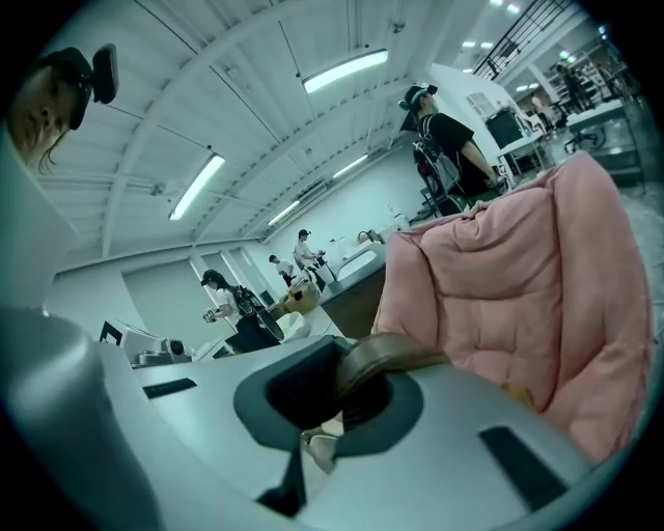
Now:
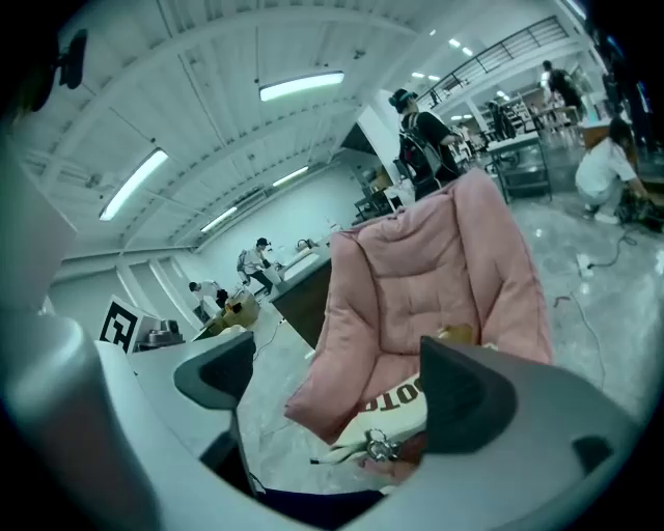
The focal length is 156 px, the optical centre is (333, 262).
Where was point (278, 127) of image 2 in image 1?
[331, 117]
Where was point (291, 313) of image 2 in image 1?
[339, 318]
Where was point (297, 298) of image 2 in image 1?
[347, 302]
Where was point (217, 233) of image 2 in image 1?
[283, 225]
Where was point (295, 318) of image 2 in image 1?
[343, 323]
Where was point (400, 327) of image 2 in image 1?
[461, 362]
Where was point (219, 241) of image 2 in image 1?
[286, 232]
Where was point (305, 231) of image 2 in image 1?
[368, 221]
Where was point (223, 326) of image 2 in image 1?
[284, 311]
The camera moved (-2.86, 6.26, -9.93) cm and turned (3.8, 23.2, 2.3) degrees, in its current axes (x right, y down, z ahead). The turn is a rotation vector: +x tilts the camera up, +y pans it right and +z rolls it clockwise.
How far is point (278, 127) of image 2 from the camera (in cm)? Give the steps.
Match in image 1: (331, 117)
Lens distortion: too large to triangulate
Depth: about 213.9 cm
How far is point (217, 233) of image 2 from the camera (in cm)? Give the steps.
Match in image 1: (283, 225)
Lens distortion: too large to triangulate
Depth: about 398.8 cm
